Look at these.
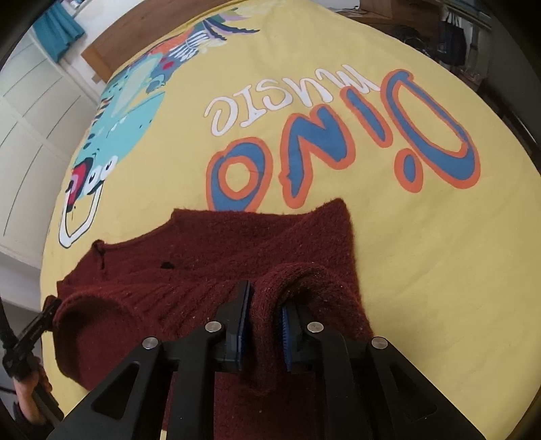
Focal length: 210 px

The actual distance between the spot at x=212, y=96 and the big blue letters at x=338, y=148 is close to 274 millimeters.
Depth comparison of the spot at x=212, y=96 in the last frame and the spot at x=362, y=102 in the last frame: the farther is the spot at x=212, y=96 in the last frame.
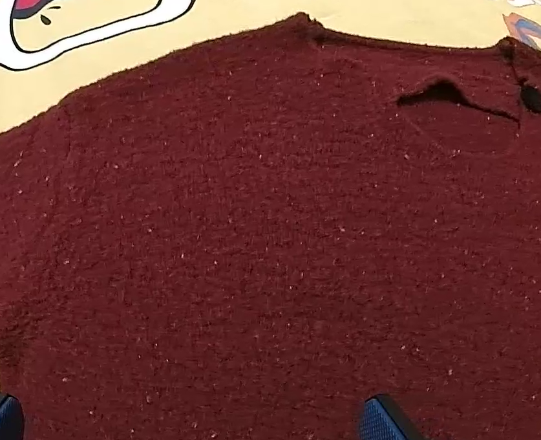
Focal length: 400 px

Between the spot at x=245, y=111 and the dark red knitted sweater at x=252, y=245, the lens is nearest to the dark red knitted sweater at x=252, y=245.
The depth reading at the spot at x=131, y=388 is 153 millimeters.
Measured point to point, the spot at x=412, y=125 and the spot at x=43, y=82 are 283 millimeters apart.
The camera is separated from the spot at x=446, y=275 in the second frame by 175 millimeters.
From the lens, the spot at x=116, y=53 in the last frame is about 292 millimeters away.
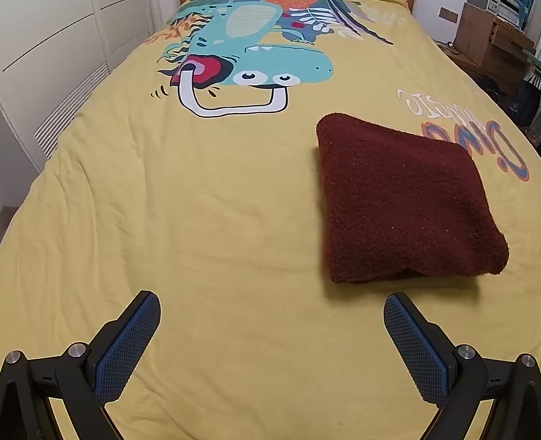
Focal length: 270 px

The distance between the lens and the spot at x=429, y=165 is 316 millimeters.
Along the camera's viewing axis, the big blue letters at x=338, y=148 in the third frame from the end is 198 millimeters out.
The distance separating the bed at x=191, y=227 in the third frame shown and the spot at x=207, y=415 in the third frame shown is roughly 242 millimeters.
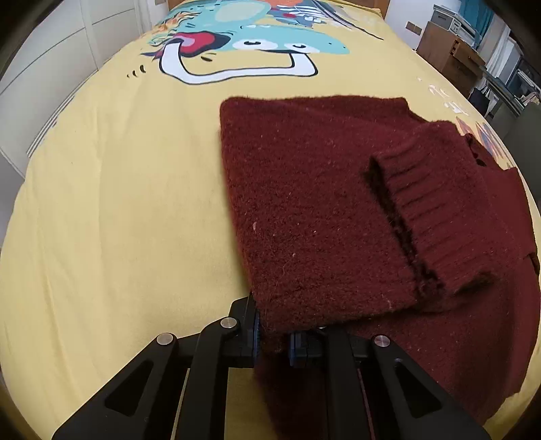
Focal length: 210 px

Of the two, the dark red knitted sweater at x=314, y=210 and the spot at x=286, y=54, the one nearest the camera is the dark red knitted sweater at x=314, y=210.
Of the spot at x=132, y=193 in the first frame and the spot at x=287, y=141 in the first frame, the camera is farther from the spot at x=132, y=193 in the first frame.
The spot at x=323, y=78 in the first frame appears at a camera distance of 267 millimeters.
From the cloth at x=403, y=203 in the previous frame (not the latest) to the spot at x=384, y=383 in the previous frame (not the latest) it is 211 millimeters.
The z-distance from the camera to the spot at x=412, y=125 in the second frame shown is 215 millimeters.
